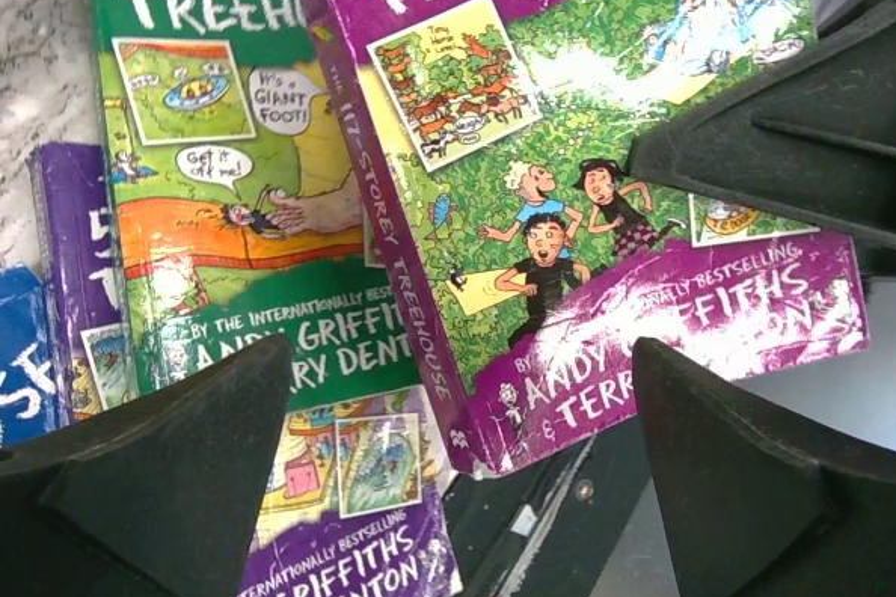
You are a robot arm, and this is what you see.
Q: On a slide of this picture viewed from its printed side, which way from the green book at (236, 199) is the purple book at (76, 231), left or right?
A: left
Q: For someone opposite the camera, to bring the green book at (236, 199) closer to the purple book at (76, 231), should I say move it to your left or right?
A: right
